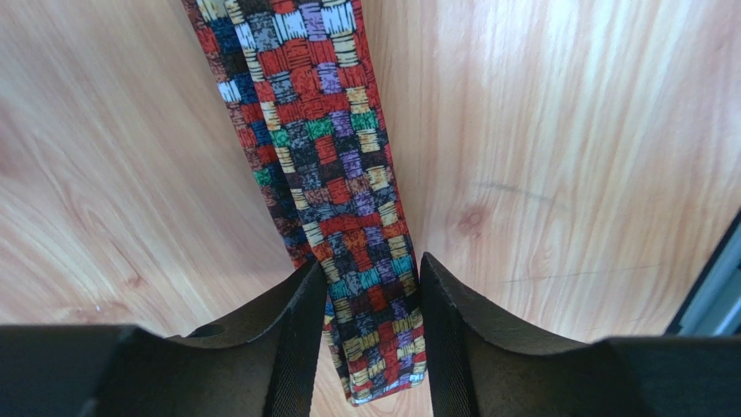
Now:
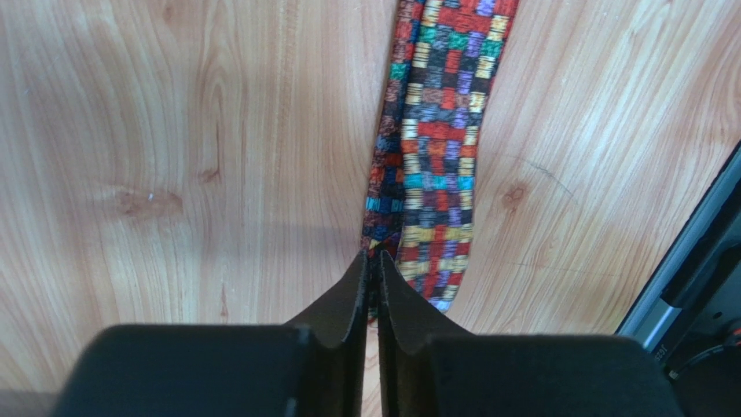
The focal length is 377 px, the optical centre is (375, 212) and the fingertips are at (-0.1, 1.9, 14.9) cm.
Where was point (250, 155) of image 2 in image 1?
[159, 258]
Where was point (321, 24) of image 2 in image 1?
[148, 126]
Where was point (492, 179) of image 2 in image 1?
[435, 211]
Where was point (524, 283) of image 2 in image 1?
[525, 297]
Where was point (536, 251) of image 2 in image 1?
[528, 265]
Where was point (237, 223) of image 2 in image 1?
[184, 310]
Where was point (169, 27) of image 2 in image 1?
[11, 178]
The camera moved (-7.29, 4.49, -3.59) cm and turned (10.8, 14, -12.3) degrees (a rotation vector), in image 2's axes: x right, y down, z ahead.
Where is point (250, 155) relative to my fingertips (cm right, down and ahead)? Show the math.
Match in image 1: (159, 258)
Lens distortion: small
Corrected for the turn = (159, 258) rotated by (-10.8, -14, 12.3) degrees = (-13, 279)
Parallax in x = -13 - 250 = -263 px
Pixels from centre = -13 - 375 = -388 px
Depth = (focal length * move right - pixels from centre * move ahead) / parallax = (377 * (-7.29) - (-388) * (-3.59)) / (-263) = (-2748.33 - 1392.92) / (-263) = -4141.25 / (-263) = 15.7 cm
Right of the camera = (x - centre x) * depth / focal length = (250 - 375) * 15.7 / 377 = -5.2 cm
Down from the camera = (y - centre y) * depth / focal length = (155 - 212) * 15.7 / 377 = -2.4 cm
From the fingertips = (right, down, depth) - fingertips = (-5.2, -2.4, 15.7) - (-0.1, 1.9, 14.9) = (-5.1, -4.3, 0.8) cm
Between the fingers? no
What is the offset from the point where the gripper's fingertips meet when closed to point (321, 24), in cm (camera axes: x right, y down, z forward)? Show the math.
Match in image 1: (148, 126)
Lens distortion: small
Corrected for the turn = (148, 126) rotated by (-10.8, -14, 12.3) degrees = (34, 125)
Parallax in x = 34 - 321 = -287 px
Pixels from centre = 34 - 375 = -341 px
Depth = (focal length * move right - pixels from centre * move ahead) / parallax = (377 * (-7.29) - (-341) * (-3.59)) / (-287) = (-2748.33 - 1224.19) / (-287) = -3972.52 / (-287) = 13.8 cm
Right of the camera = (x - centre x) * depth / focal length = (321 - 375) * 13.8 / 377 = -2.0 cm
Down from the camera = (y - centre y) * depth / focal length = (24 - 212) * 13.8 / 377 = -6.9 cm
From the fingertips = (right, down, depth) - fingertips = (-2.0, -6.9, 13.8) - (-0.1, 1.9, 14.9) = (-1.9, -8.8, -1.1) cm
Between the fingers? no
